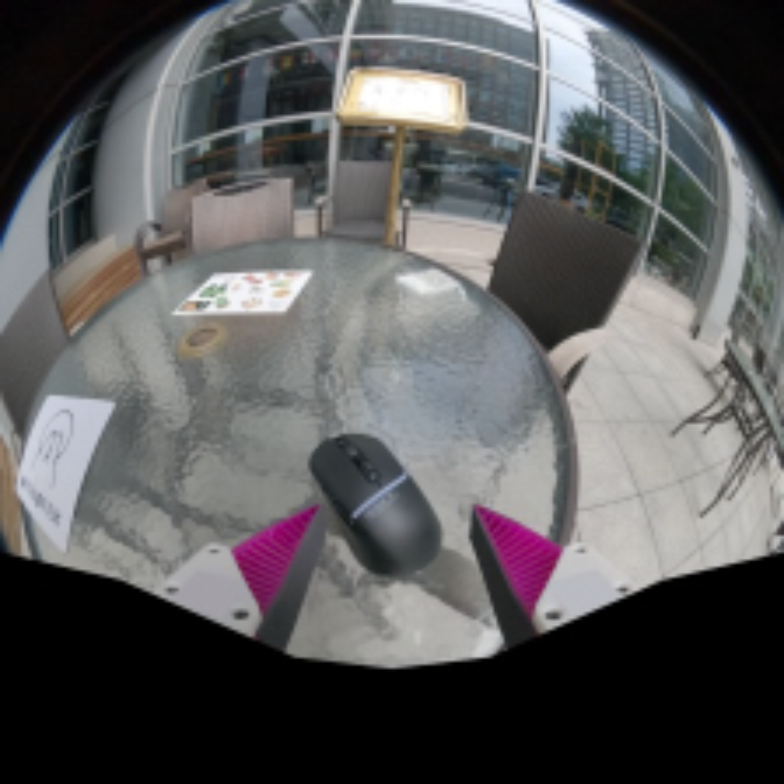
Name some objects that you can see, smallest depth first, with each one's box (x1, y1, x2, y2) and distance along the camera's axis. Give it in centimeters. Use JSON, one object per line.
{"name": "brown ring", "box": [178, 322, 228, 357], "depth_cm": 34.6}
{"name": "dark wicker chair", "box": [490, 192, 640, 354], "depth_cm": 87.0}
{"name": "dark wicker chair", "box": [192, 178, 294, 256], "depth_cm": 107.1}
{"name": "dark wicker chair", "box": [133, 178, 210, 273], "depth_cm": 184.5}
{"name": "dark wicker chair", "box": [315, 161, 410, 248], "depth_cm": 202.1}

